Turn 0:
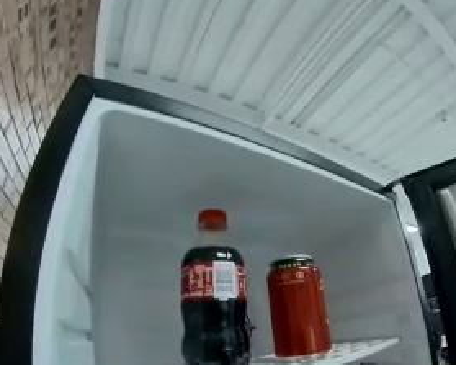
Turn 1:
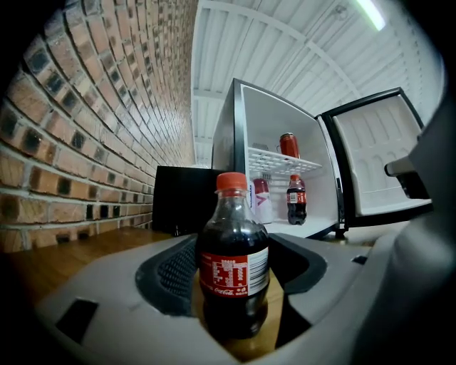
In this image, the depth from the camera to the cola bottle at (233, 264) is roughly 7.3 centimeters.
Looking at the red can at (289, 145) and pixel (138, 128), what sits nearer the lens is the red can at (289, 145).
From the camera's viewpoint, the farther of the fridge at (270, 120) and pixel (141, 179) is pixel (141, 179).
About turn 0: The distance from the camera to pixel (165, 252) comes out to 34.7 centimeters.
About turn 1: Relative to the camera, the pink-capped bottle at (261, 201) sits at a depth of 34.5 centimeters.
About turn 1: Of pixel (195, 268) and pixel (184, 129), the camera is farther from pixel (184, 129).
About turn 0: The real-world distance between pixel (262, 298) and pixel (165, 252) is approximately 17.1 centimeters.
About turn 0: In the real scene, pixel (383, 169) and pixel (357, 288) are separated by 314.4 centimeters, point to point.
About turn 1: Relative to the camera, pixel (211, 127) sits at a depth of 250.7 centimeters.
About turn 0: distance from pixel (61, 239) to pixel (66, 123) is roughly 8.1 centimeters
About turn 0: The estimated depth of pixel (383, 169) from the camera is 286.1 centimeters.
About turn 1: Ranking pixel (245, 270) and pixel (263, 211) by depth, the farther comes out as pixel (263, 211).
